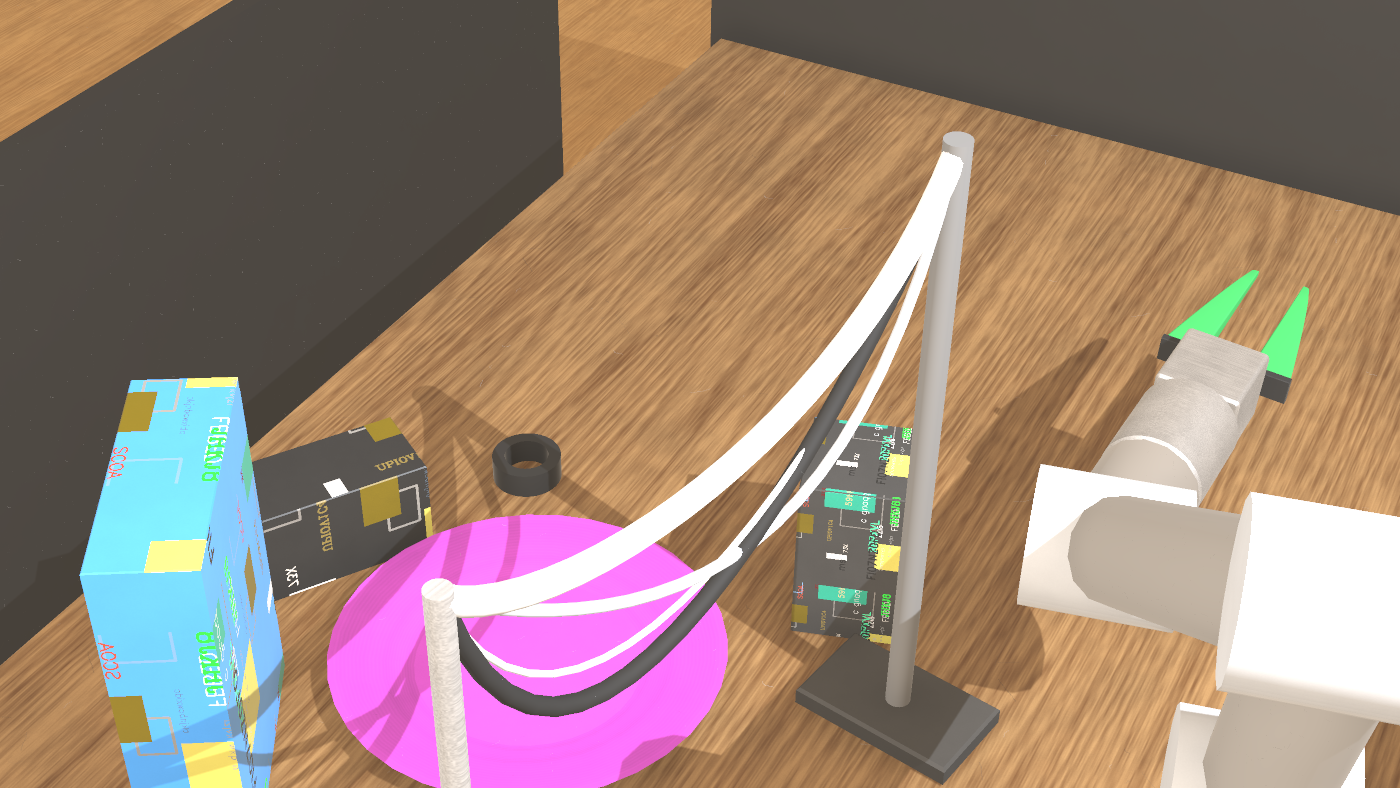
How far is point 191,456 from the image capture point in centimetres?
107.9

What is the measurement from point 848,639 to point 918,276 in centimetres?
35.0

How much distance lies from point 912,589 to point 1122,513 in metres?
0.163

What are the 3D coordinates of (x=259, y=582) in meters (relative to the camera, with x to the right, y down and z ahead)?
(-0.269, 0.115, 1.192)

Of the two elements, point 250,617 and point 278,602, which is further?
point 278,602

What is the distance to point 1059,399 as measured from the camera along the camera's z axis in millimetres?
1523

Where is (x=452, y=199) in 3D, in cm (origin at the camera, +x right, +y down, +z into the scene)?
(-25.6, -20.1, 202.3)

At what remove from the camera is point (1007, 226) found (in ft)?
5.643

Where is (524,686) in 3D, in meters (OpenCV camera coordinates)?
(-0.114, 0.189, 1.266)

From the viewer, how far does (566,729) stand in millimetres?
1237

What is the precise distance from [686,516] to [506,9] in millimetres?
1203

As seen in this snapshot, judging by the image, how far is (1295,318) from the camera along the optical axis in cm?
134.5

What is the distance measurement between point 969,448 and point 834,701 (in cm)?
30.0

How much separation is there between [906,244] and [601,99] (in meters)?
2.408

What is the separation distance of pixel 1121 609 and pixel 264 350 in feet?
3.233

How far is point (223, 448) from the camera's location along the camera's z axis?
1.086 m

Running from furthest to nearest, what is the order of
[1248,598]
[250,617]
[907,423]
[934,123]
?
[934,123] > [907,423] > [250,617] > [1248,598]

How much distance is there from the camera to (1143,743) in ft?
4.069

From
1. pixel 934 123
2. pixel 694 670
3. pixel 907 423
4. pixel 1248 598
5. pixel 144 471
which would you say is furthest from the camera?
pixel 934 123

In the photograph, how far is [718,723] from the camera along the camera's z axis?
1.249 meters

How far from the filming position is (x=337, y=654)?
4.166 ft

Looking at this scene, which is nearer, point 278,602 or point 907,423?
point 278,602
